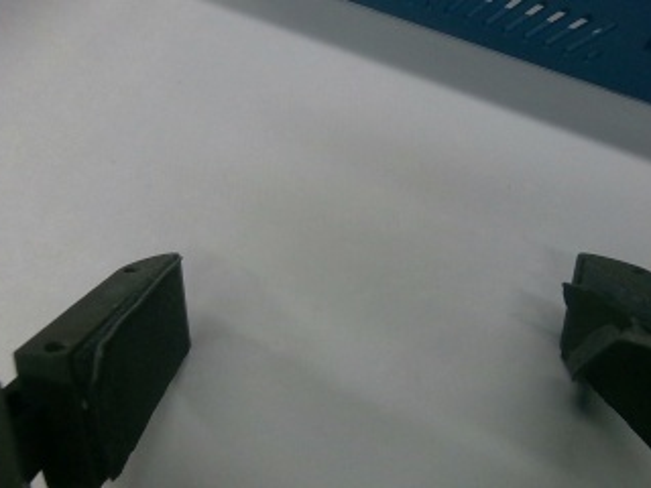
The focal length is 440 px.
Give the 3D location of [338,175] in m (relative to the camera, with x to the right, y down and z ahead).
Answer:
(0.004, -0.019, 0.125)

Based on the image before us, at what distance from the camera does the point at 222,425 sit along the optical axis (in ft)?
0.32

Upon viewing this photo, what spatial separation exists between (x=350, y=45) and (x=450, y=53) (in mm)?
33

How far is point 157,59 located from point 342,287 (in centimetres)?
10.0

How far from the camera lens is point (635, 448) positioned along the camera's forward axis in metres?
0.08

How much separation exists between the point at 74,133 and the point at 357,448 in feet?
0.39

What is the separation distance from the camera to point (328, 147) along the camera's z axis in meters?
0.13

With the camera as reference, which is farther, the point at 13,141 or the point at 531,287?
the point at 13,141

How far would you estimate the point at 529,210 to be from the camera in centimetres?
11.8

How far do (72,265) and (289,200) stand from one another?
5.8 cm

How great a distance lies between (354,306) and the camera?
0.11m

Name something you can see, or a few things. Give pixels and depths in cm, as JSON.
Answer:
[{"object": "file rack", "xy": [617, 47], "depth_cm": 12.3}]

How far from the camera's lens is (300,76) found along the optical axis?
14.2cm

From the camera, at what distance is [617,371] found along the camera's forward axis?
75 mm

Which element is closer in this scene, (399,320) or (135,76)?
(399,320)

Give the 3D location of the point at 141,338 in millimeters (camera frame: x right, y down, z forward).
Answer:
(-30, 16, 73)

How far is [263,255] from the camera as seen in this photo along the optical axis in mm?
114

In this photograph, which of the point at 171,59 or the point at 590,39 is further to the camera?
the point at 171,59
